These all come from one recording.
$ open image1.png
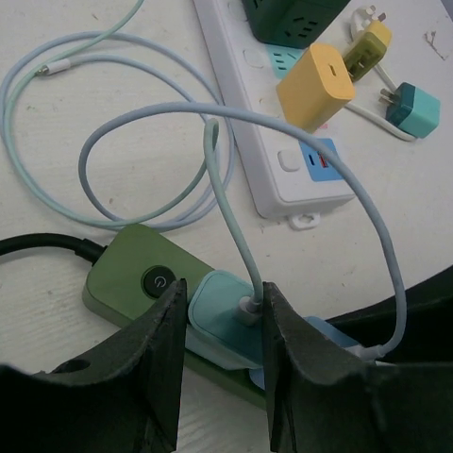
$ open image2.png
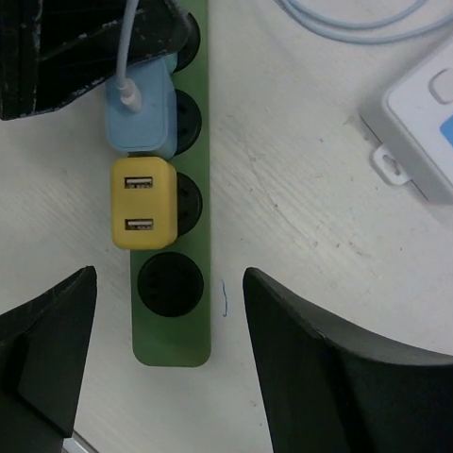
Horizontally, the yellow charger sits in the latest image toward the left.
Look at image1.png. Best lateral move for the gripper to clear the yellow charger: left.
